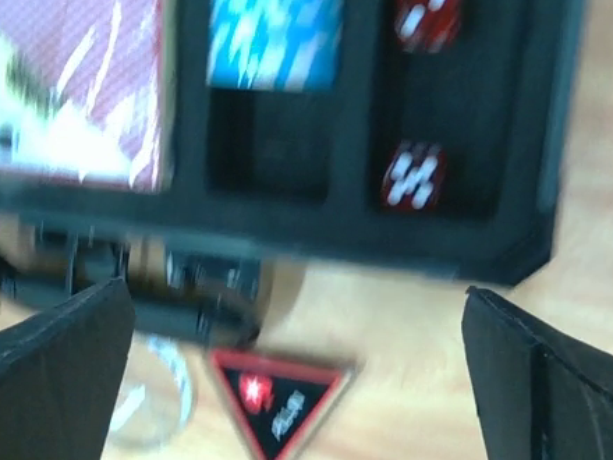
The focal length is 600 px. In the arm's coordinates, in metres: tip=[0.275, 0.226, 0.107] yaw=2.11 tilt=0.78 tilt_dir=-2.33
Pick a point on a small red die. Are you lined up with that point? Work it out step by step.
Small red die: at (429, 13)
Going straight down, the gripper lands at: (334, 262)
Offset right in the image ≈ 0.029 m
Offset up in the image ≈ 0.075 m
Image right, in the arm's axes = (cos(yaw), sin(yaw)) = (cos(2.11), sin(2.11)) = (-0.513, 0.858)
Image up, in the arm's axes = (-sin(yaw), cos(yaw)) = (-0.858, -0.513)
Move = offset right × image right + offset up × image up = 0.029 × (-0.513, 0.858) + 0.075 × (-0.858, -0.513) = (-0.079, -0.014) m
Target = tip + move = (0.275, 0.226) + (-0.079, -0.014) = (0.196, 0.212) m
Length of the move = √((-0.079)² + (-0.014)²) = 0.080 m
Lined up (within 0.02 m)? 0.080 ≥ 0.02, so no
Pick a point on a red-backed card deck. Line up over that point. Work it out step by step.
Red-backed card deck: at (52, 34)
Going straight down, the gripper lands at: (334, 262)
Offset right in the image ≈ -0.090 m
Offset up in the image ≈ 0.073 m
Image right, in the arm's axes = (cos(yaw), sin(yaw)) = (cos(2.11), sin(2.11)) = (-0.513, 0.858)
Image up, in the arm's axes = (-sin(yaw), cos(yaw)) = (-0.858, -0.513)
Move = offset right × image right + offset up × image up = -0.090 × (-0.513, 0.858) + 0.073 × (-0.858, -0.513) = (-0.016, -0.115) m
Target = tip + move = (0.275, 0.226) + (-0.016, -0.115) = (0.259, 0.111) m
Length of the move = √((-0.016)² + (-0.115)²) = 0.116 m
Lined up before moving (within 0.02 m)? 0.116 ≥ 0.02, so no
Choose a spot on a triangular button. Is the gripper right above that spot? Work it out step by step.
Triangular button: at (282, 392)
Going straight down, the gripper lands at: (334, 262)
Offset right in the image ≈ -0.034 m
Offset up in the image ≈ -0.067 m
Image right, in the arm's axes = (cos(yaw), sin(yaw)) = (cos(2.11), sin(2.11)) = (-0.513, 0.858)
Image up, in the arm's axes = (-sin(yaw), cos(yaw)) = (-0.858, -0.513)
Move = offset right × image right + offset up × image up = -0.034 × (-0.513, 0.858) + (-0.067) × (-0.858, -0.513) = (0.075, 0.005) m
Target = tip + move = (0.275, 0.226) + (0.075, 0.005) = (0.350, 0.231) m
Length of the move = √(0.075² + 0.005²) = 0.075 m
Lined up (within 0.02 m)? 0.075 ≥ 0.02, so no
